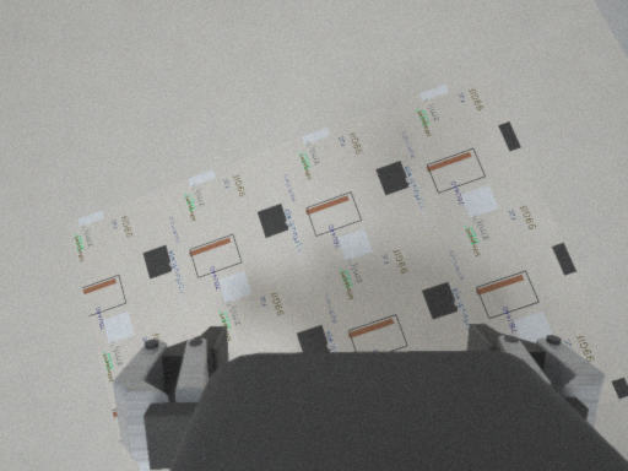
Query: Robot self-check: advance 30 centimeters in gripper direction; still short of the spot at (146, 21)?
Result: no
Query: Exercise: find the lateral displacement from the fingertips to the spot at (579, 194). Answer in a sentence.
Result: That's 14.8 centimeters to the right.
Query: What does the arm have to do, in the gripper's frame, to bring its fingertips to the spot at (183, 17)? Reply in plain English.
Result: 10.3 centimeters to the left, 16.8 centimeters up and 16.2 centimeters forward, relative to the hand.
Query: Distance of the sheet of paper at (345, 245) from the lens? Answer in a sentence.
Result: Its depth is about 23.5 centimeters.
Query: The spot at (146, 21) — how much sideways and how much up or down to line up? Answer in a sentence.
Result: Shift 13.1 centimeters to the left and 16.6 centimeters up.
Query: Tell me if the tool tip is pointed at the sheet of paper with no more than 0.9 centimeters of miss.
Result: no
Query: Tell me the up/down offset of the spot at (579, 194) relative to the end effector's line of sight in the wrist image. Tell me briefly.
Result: Just 5.0 centimeters up.
